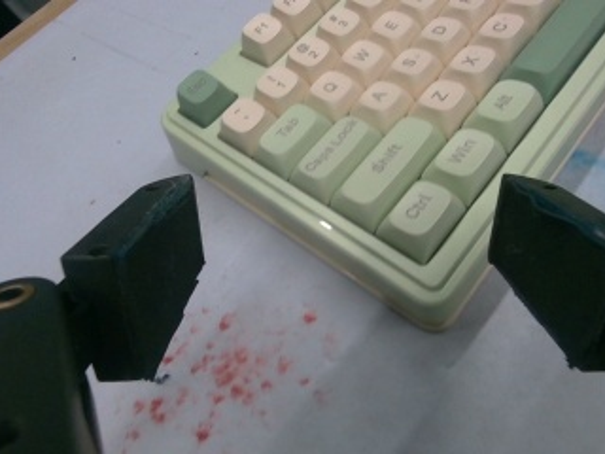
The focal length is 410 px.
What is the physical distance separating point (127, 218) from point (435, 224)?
7.9cm

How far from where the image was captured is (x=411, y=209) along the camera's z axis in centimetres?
11.9

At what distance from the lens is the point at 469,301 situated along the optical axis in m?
0.13

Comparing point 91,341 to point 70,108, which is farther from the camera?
point 70,108

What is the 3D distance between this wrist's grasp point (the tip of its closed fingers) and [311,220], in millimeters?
29

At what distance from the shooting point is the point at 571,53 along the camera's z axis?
13.2 centimetres

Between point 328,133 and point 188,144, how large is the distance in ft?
0.20

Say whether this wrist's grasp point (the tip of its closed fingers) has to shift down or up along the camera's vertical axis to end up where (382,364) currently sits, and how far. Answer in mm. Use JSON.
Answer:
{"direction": "down", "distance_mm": 48}

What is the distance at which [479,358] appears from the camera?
0.12m

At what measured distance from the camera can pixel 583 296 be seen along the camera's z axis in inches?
2.88

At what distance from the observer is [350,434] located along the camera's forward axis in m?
0.12

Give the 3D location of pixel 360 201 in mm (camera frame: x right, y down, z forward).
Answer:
(18, -8, 124)

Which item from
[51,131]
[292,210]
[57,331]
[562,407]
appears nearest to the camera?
[57,331]

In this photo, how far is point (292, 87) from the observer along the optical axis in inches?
6.09

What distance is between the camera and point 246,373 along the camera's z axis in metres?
0.14

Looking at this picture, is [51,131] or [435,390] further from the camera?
[51,131]

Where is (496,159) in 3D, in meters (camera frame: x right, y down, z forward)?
(0.060, -0.021, 0.123)

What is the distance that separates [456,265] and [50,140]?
0.24 m

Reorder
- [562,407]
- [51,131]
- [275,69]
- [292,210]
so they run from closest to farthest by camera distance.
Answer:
[562,407], [292,210], [275,69], [51,131]

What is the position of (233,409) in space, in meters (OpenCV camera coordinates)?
(-0.022, 0.060, 0.135)

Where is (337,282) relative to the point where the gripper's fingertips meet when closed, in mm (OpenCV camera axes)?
(2, 24, 39)

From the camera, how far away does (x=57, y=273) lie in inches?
7.55

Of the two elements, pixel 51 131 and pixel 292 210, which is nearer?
pixel 292 210

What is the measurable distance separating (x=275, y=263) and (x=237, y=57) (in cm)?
9.3

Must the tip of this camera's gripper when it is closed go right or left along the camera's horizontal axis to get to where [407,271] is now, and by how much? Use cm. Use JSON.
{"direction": "right", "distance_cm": 1.9}

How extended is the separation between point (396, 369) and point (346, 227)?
47 millimetres
